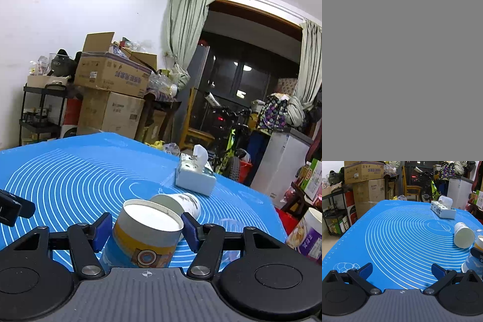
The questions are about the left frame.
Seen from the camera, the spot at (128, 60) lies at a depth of 1022 millimetres.
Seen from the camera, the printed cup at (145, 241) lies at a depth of 104 millimetres.
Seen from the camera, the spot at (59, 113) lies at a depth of 1079 millimetres.
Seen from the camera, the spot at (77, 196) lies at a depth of 270 millimetres.
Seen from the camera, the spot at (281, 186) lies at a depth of 1239 millimetres.
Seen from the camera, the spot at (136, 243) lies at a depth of 104 millimetres.
